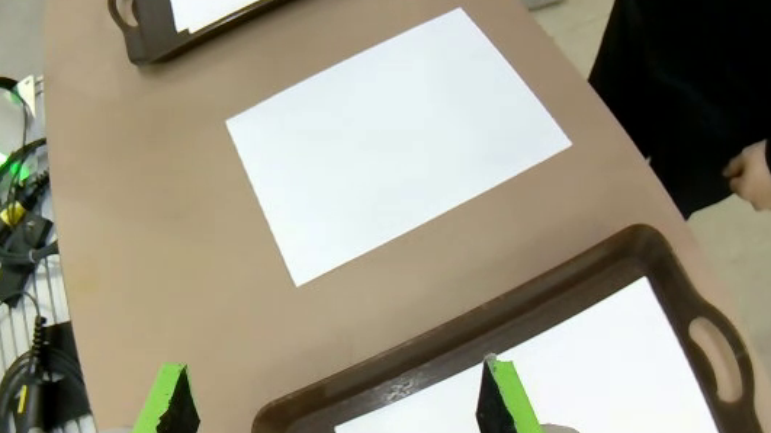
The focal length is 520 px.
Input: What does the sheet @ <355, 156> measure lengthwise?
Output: approx. 295 mm
